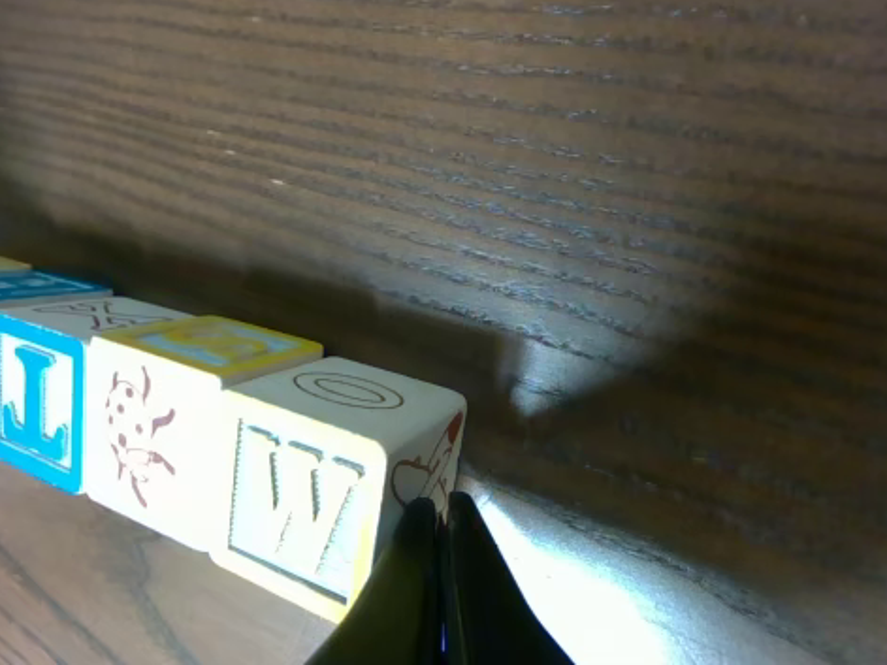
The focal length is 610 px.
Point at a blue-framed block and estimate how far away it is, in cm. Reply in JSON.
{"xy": [42, 449], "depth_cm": 10.9}
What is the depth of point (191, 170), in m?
0.129
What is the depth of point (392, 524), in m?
0.087
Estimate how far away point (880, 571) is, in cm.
8.4
